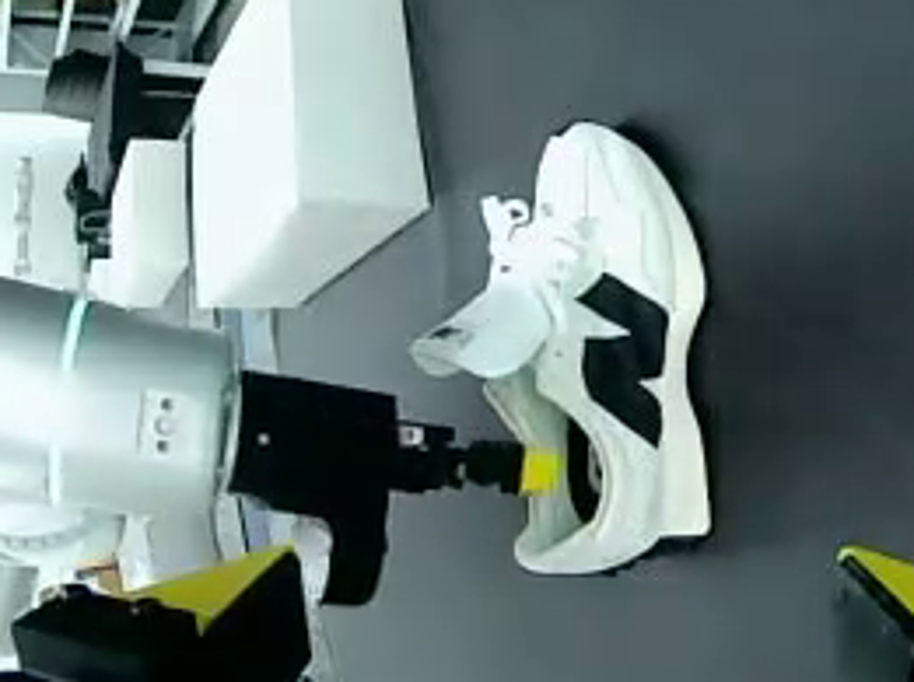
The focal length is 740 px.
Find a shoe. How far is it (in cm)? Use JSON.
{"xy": [576, 334], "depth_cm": 43.0}
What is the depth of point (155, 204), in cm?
150.4
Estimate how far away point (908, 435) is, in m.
0.361
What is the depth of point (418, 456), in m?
0.350
